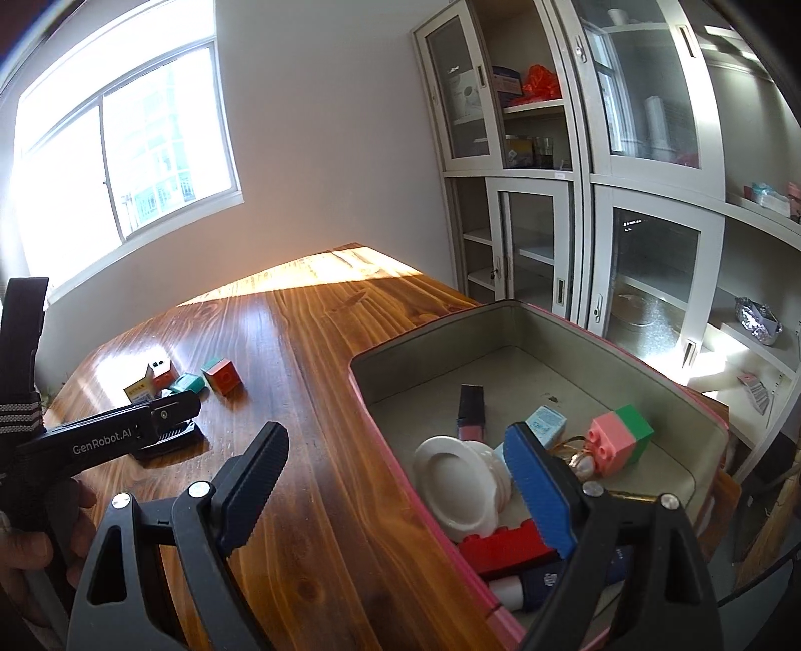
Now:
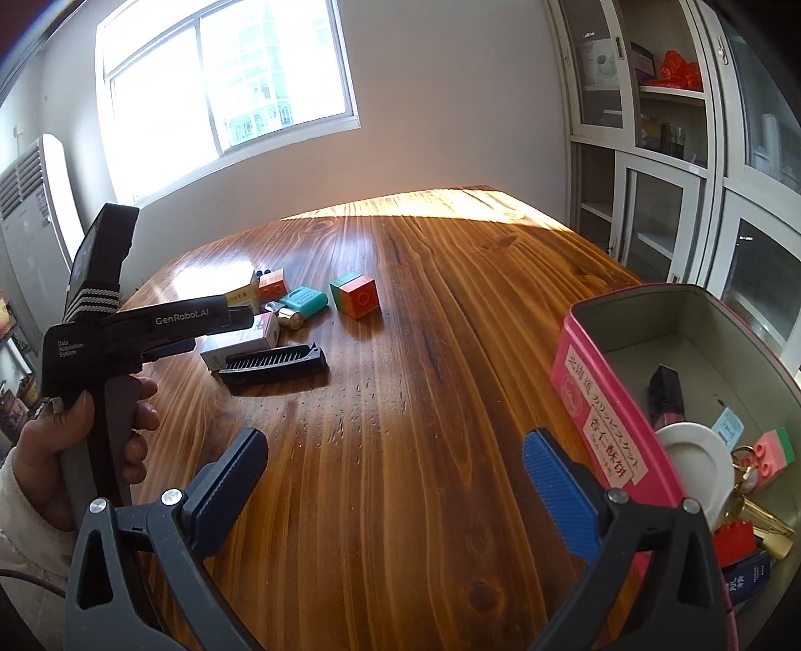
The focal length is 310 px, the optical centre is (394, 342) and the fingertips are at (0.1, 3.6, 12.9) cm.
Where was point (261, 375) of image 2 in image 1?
[158, 449]
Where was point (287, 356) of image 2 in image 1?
[174, 431]
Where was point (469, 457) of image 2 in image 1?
[294, 489]
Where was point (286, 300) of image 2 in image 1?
[174, 386]
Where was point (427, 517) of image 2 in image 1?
[265, 535]
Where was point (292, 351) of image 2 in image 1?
[176, 427]
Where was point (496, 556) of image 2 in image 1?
[314, 559]
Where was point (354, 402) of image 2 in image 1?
[218, 463]
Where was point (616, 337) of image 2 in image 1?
[426, 369]
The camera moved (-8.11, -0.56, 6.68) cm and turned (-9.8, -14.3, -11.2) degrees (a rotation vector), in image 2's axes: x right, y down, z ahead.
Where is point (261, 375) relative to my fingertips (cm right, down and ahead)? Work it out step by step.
In image 1: (158, 449)
Lens distortion: too large to triangulate
Estimated depth ~ 24.4 cm
Right of the camera ~ -11.2 cm
Down from the camera ~ 2.7 cm
Offset = (right, down, depth) - fingertips = (-11.2, 2.7, 24.4) - (0.1, 3.6, 12.9) = (-11.3, -0.9, 11.5) cm
Between the fingers? no
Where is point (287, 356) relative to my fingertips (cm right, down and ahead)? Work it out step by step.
In image 1: (174, 431)
Lens distortion: too large to triangulate
Estimated depth ~ 25.2 cm
Right of the camera ~ -9.1 cm
Down from the camera ~ 1.2 cm
Offset = (right, down, depth) - fingertips = (-9.1, 1.2, 25.2) - (0.1, 3.6, 12.9) = (-9.2, -2.4, 12.3) cm
Between the fingers? no
